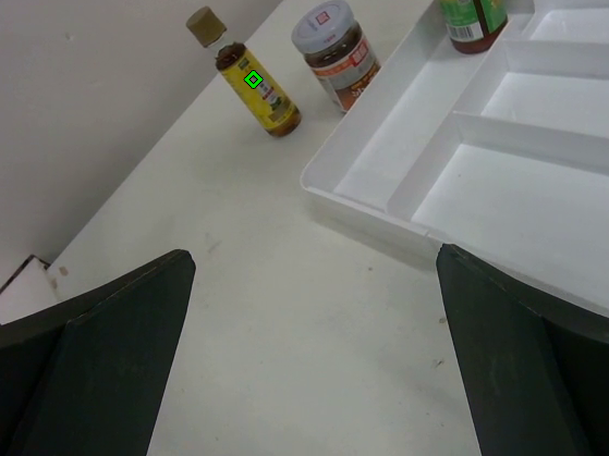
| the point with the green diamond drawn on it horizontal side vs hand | Left |
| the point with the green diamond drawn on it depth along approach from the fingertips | 29.3cm |
